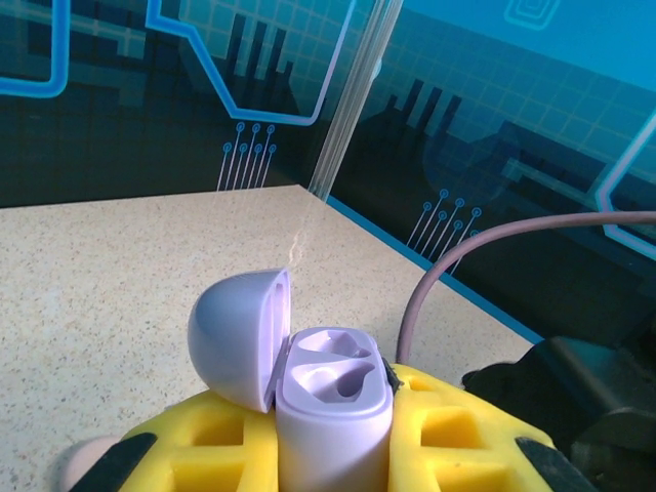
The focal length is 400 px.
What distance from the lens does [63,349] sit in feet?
1.168

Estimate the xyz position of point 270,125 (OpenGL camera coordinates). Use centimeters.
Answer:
(-11.0, 22.7, -75.5)

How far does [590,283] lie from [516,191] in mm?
194

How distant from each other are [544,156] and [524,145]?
0.039 meters

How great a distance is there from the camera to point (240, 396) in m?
0.064

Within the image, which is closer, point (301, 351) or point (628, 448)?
point (301, 351)

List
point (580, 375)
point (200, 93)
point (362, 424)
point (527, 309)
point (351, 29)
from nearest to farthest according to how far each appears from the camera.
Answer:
point (362, 424), point (580, 375), point (200, 93), point (527, 309), point (351, 29)

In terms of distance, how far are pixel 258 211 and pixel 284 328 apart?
0.659 meters

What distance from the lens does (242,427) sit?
6.8 centimetres

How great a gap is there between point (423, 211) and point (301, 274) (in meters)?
0.340

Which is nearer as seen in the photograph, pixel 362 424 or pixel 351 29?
pixel 362 424

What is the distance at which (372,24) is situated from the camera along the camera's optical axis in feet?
2.584

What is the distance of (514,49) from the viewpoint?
0.667 metres

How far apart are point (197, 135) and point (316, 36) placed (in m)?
0.285

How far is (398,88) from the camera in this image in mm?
807

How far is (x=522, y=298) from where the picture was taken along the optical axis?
72.2 cm

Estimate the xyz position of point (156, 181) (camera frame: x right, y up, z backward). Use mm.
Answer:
(-276, 102, -639)

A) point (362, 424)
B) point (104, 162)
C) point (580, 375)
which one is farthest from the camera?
point (104, 162)

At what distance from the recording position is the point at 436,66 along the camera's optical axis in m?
0.753

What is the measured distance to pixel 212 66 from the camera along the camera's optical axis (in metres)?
0.603

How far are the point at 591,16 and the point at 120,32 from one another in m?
0.669

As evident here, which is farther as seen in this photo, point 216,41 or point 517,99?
point 517,99

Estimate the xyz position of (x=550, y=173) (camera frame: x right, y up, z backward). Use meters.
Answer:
(0.374, 0.120, -0.664)
